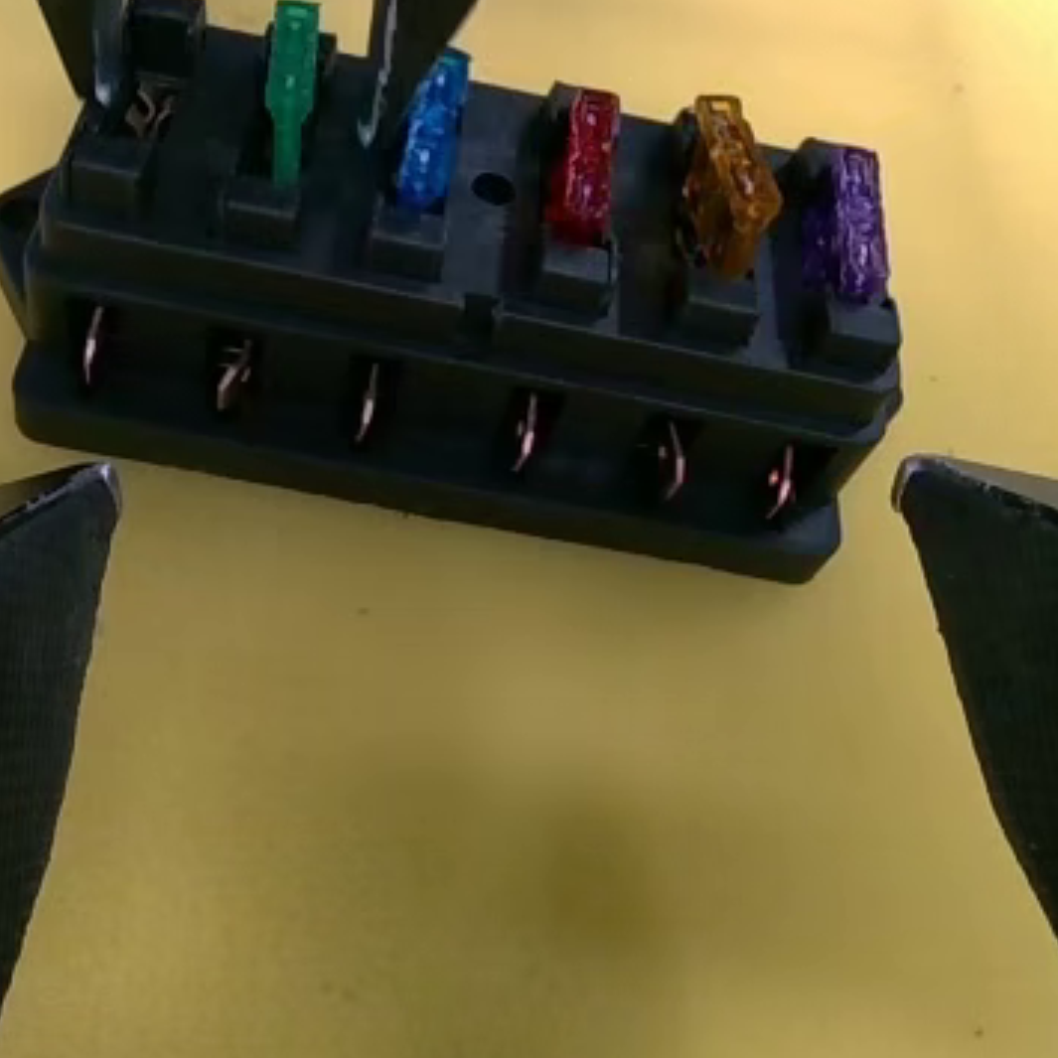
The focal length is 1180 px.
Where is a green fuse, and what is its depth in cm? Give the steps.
Pixel: (296, 87)
Edges: (286, 186), (297, 2)
Apparent size = √((297 - 286)² + (186 - 2)²) = 184 px
True size ≈ 1.9 cm
Distance from the camera = focal length × true size / apparent size = 1180 × 1.9 / 184 = 12.2 cm
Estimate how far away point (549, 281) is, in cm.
11.5
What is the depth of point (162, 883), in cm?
10.5
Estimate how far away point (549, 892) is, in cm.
10.9
